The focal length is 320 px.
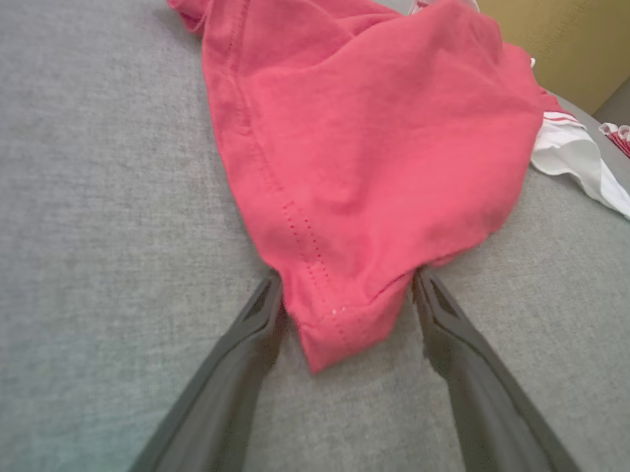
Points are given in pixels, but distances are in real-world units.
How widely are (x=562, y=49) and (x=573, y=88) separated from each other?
0.148 meters

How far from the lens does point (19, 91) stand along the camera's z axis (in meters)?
0.099

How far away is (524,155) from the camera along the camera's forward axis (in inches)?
6.06

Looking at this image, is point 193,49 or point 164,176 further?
point 193,49

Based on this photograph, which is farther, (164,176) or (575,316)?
(575,316)

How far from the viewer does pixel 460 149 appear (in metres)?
0.149

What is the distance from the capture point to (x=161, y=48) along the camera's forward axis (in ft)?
0.453

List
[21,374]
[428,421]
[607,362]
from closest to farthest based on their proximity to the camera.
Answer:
1. [21,374]
2. [428,421]
3. [607,362]

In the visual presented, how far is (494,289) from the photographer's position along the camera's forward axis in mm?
128

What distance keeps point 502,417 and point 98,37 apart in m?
0.174

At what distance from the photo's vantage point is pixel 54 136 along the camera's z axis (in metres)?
0.095

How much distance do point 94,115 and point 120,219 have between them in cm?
4.0

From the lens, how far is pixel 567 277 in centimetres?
15.5

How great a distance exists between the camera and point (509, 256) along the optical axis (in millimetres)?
145

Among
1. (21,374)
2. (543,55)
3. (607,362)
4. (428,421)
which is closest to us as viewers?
(21,374)

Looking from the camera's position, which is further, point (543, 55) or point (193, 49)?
point (543, 55)

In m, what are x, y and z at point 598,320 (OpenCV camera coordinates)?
(0.146, 0.044, 0.146)

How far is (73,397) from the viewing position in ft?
0.212

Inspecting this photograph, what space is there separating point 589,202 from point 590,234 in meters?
0.042

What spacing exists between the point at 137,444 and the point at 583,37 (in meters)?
0.875

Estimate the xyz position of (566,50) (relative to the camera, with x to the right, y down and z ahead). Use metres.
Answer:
(0.502, -0.376, 0.589)

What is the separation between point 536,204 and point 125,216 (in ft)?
0.690

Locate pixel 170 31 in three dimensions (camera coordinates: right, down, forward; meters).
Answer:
(-0.063, -0.089, 0.148)
